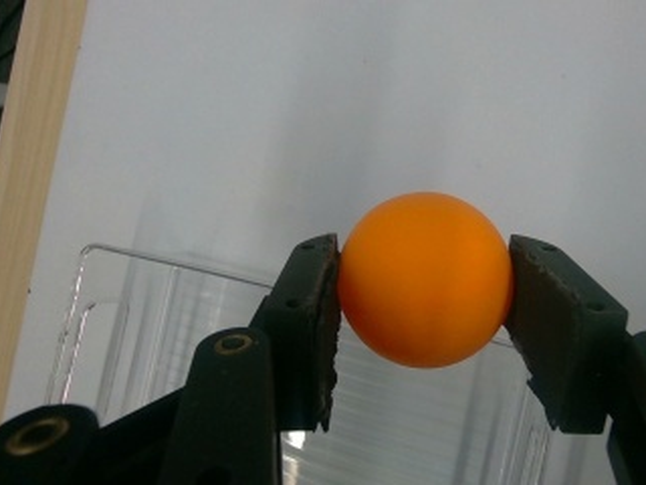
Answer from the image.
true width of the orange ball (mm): 34
